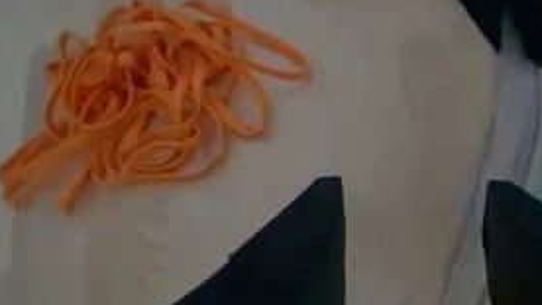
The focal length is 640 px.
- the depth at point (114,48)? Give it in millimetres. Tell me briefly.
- It's about 353mm away.
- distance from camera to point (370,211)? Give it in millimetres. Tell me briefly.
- 302mm or so.
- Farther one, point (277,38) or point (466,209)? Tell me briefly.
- Point (277,38) is further away.
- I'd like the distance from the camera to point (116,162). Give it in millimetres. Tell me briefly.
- It's about 347mm away.
